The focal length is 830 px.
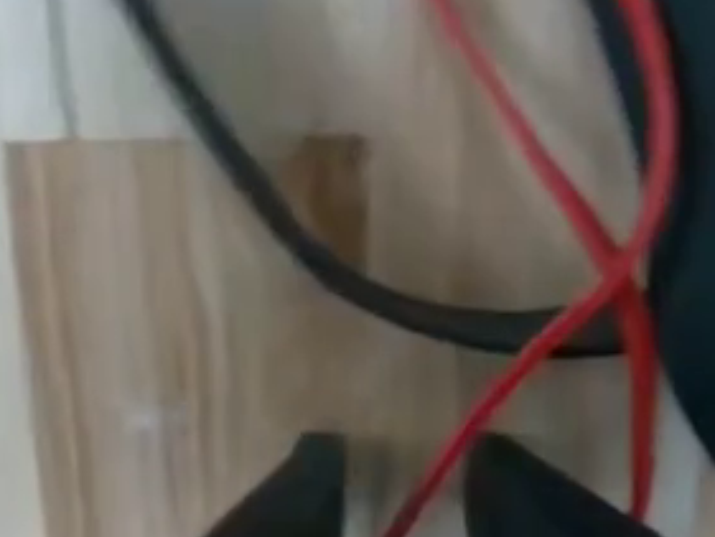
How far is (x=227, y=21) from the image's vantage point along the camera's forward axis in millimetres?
91

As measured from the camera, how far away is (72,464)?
4.01 inches

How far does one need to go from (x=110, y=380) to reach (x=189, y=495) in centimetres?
1.8

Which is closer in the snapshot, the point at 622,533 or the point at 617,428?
the point at 622,533

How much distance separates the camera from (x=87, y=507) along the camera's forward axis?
0.103 metres

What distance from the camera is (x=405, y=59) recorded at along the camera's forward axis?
3.66 inches

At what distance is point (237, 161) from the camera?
0.299ft

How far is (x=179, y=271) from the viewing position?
98 millimetres

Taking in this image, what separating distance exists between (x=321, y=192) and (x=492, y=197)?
0.064 ft

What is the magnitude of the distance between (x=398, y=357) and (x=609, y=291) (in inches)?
1.04

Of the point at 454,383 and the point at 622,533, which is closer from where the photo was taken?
the point at 622,533

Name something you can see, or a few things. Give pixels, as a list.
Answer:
- red band [619,276]

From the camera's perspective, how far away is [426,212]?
96mm

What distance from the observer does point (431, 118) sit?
9.4cm

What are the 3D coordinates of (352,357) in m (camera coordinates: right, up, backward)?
(-0.001, -0.011, -0.100)

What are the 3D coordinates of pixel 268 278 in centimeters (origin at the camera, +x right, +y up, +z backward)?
(-1.1, -0.1, -9.7)

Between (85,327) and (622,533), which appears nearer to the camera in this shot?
(622,533)

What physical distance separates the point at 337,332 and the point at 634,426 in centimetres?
3.6
